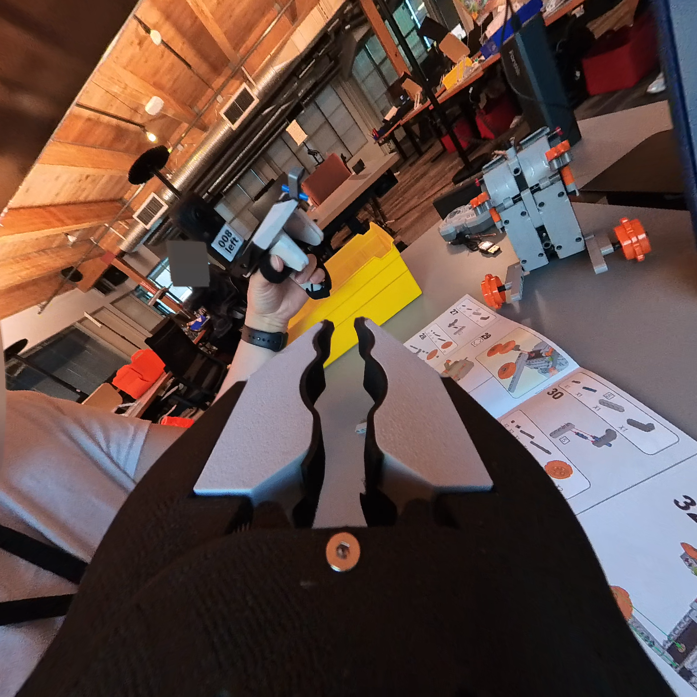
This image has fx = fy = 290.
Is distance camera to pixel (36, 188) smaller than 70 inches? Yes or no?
No.

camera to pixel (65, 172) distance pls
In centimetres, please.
415.2

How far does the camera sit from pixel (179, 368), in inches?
94.9

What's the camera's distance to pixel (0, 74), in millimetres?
2023

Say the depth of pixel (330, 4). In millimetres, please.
4638

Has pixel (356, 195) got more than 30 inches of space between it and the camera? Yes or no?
Yes.

